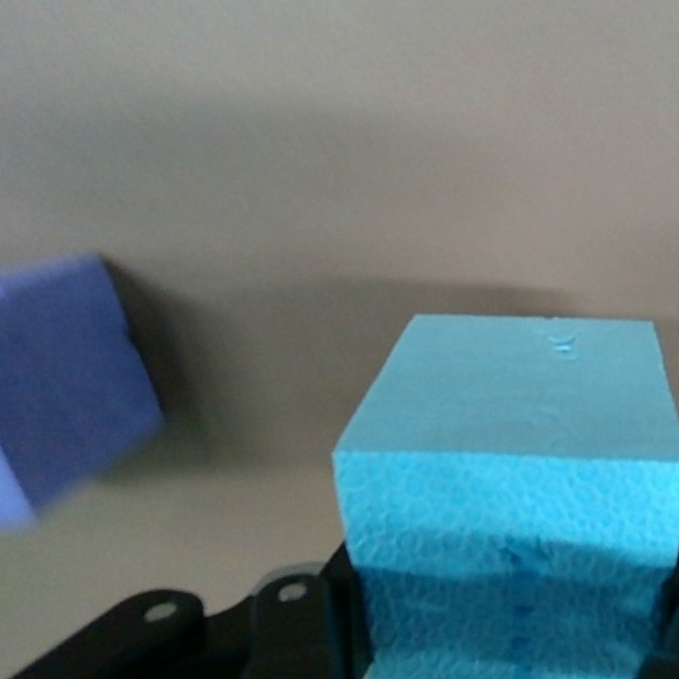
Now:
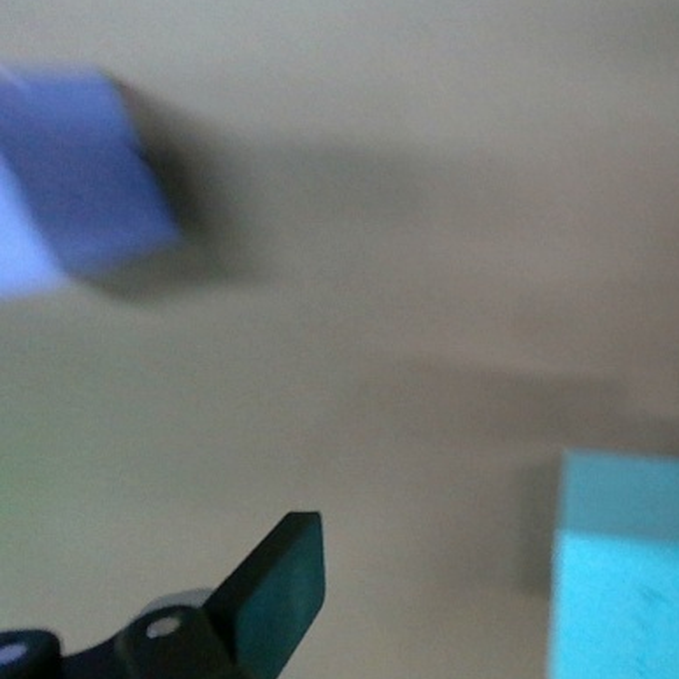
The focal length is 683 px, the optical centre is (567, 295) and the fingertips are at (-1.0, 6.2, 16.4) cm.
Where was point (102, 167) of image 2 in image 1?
[88, 367]
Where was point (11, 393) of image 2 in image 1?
out of view
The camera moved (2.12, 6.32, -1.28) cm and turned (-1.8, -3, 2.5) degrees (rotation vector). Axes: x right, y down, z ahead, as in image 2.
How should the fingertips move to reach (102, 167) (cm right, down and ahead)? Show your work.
Match in image 1: (88, 367)
Lens distortion: small
Corrected for the turn = (88, 367) rotated by (1.8, 3, -2.5) degrees = (144, 363)
Shift in y = 363 - 167 = 196 px
Pixels from centre = 363 - 295 = 68 px
Depth = (focal length × move down - pixels from centre × move ahead) / shift = (683 × 6.32 - 68 × (-1.28)) / 196 = (4316.56 - (-87.04)) / 196 = 4403.6 / 196 = 22.5 cm
Right of the camera ≈ -15.5 cm
Down from the camera ≈ -4.3 cm
Offset = (right, down, depth) - fingertips = (-15.5, -4.3, 22.5) - (-1.0, 6.2, 16.4) = (-14.5, -10.5, 6.1) cm
Would closing now pinch that exact spot? no
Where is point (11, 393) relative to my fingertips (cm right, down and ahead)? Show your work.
Match in image 1: out of view, so can't triangulate
Estimated depth ≈ 28.0 cm
Right of the camera ≈ -23.1 cm
Down from the camera ≈ 4.1 cm
Offset = (right, down, depth) - fingertips = (-23.1, 4.1, 28.0) - (-1.0, 6.2, 16.4) = (-22.1, -2.1, 11.6) cm
Would closing now pinch that exact spot? no
